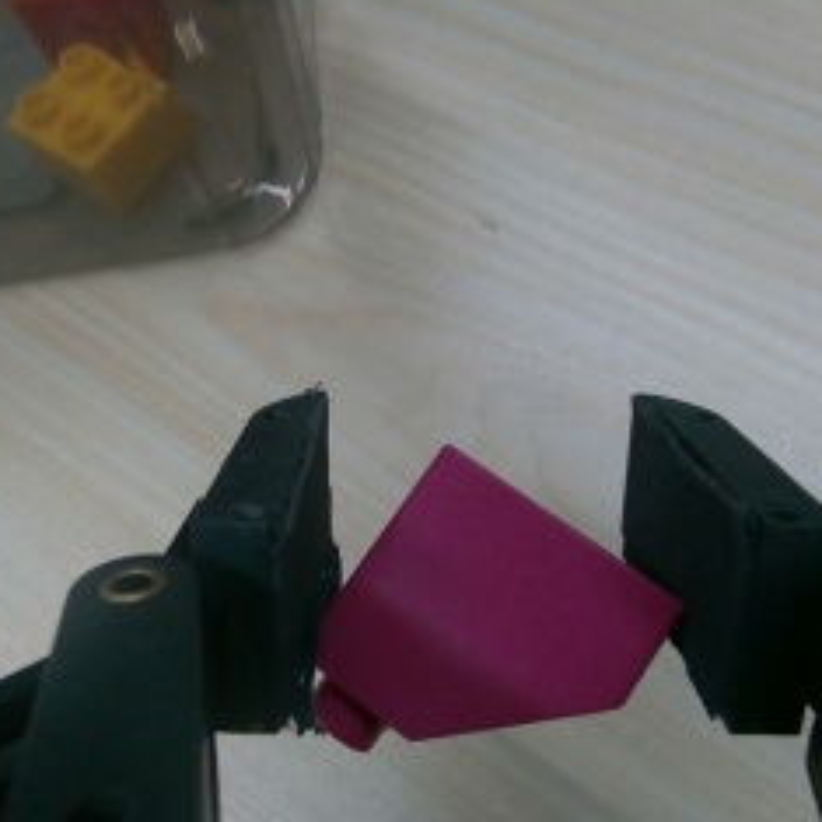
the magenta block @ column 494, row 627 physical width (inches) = 1
